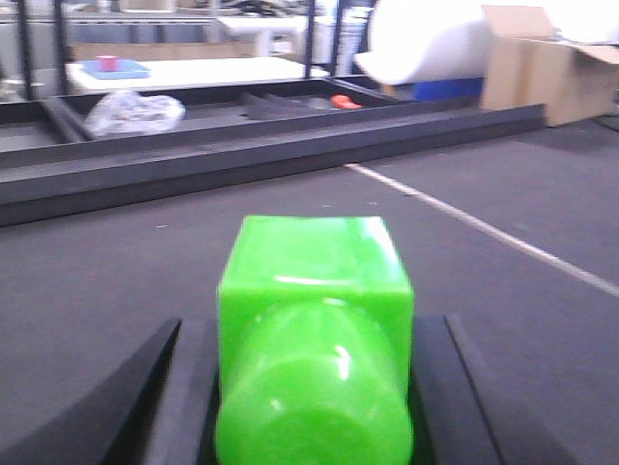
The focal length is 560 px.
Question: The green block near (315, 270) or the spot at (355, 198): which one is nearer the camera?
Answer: green block near (315, 270)

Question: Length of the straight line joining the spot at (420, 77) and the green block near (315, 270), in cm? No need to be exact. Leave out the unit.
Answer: 188

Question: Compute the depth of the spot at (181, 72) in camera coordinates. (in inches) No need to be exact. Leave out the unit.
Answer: 86

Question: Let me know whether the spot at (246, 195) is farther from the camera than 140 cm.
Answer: no

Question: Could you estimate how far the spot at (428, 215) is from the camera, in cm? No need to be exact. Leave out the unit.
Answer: 104

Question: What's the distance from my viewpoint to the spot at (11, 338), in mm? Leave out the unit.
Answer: 666

